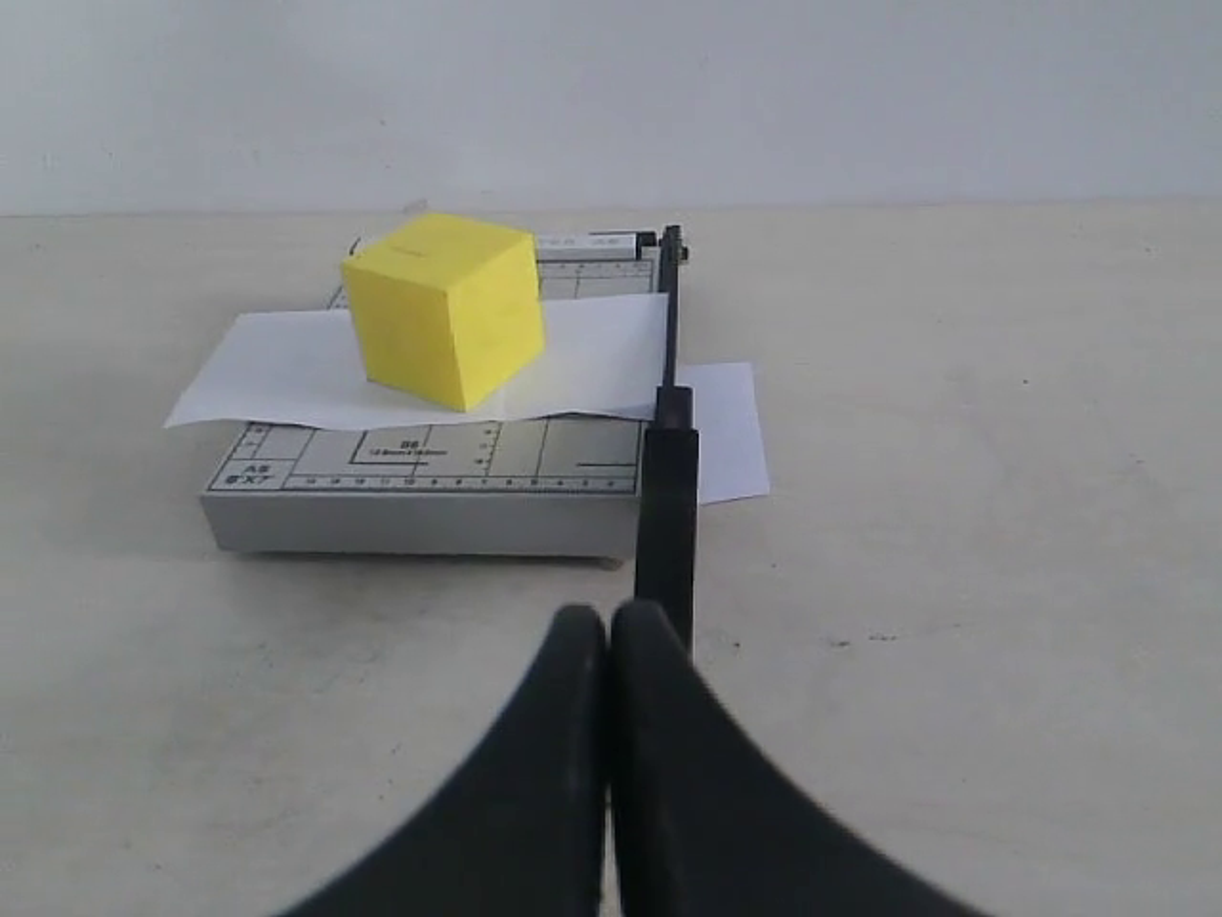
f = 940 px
Q: Estimate the width of the yellow cube at (443, 295): is it above 4cm?
A: Yes
Q: To head to the yellow cube at (443, 295), should the grey gridded cutter board at (527, 488) move down or up in the image?
A: up
Q: The white paper at (287, 367) is the target. Which way does the grey gridded cutter board at (527, 488) have to move in the image to reach it, right or left?
A: left
Q: Work out the camera-relative left/right, up/down and forward/back move that takes the white paper at (287, 367) to the spot where the yellow cube at (443, 295) is. In centimetres, please. A rough figure will do.
A: 9 to the right / 3 up / 7 back
